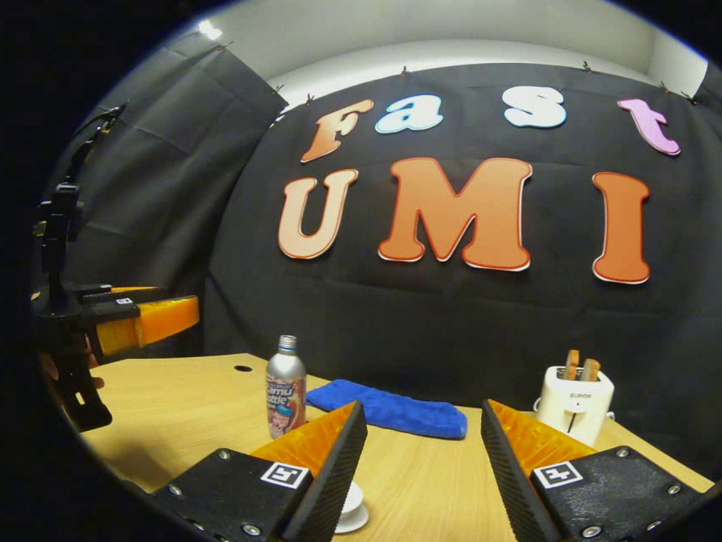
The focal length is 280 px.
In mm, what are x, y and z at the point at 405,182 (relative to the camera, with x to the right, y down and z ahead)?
(109, -266, 670)

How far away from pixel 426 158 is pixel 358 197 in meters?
0.232

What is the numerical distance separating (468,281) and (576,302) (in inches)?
9.66

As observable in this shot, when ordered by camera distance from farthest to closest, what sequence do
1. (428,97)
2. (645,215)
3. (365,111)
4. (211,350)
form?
(211,350)
(365,111)
(428,97)
(645,215)

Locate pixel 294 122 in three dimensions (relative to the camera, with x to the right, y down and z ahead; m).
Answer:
(-0.369, -0.806, 1.090)

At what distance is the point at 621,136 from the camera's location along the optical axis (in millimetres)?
358

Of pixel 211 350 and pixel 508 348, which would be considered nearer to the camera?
pixel 508 348

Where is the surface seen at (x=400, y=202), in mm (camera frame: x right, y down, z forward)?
(97, -200, 666)

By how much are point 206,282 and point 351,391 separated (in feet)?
2.855

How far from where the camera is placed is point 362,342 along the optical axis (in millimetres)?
671

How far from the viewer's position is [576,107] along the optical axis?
442mm

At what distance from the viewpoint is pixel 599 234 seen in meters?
0.391

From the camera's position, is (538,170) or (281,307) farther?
(281,307)

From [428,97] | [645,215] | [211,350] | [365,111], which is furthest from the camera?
[211,350]

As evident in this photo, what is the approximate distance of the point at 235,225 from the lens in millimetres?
1077

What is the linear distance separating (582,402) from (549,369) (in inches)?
6.74

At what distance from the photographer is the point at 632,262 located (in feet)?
1.110

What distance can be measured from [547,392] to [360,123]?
105.5 cm

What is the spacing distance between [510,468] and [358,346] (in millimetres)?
632

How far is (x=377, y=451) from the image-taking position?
34.9 cm

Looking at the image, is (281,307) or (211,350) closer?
(281,307)

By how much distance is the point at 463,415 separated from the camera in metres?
0.470

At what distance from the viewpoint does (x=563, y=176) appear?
0.446m
